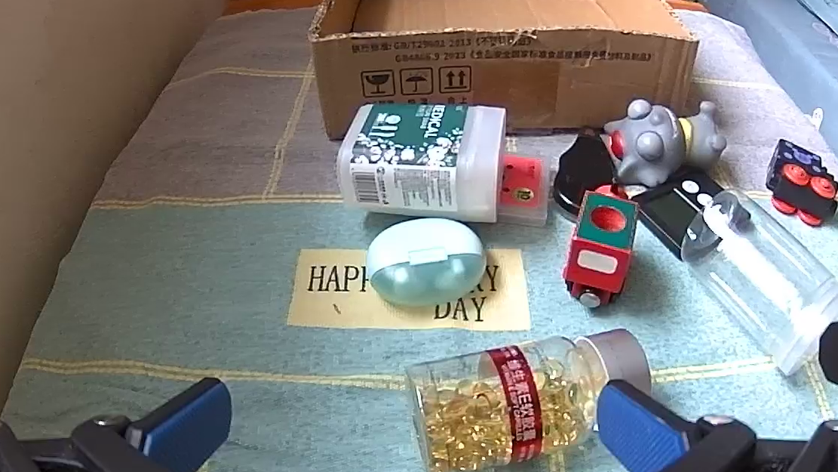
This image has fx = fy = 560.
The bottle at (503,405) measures 4.2 cm across.
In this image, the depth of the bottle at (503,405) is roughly 19.2 cm.
